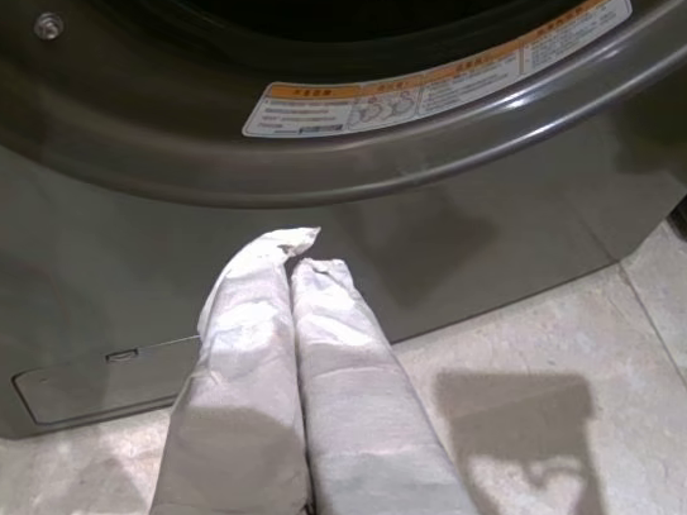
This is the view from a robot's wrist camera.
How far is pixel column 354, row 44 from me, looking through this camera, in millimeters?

481 mm

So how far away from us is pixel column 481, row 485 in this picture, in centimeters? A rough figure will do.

75 cm

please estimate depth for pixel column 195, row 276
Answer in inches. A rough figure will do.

22 in

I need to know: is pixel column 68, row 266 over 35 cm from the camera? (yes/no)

Yes

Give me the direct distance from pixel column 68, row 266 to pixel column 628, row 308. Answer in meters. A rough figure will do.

0.60 m

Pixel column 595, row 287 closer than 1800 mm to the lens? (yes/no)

Yes

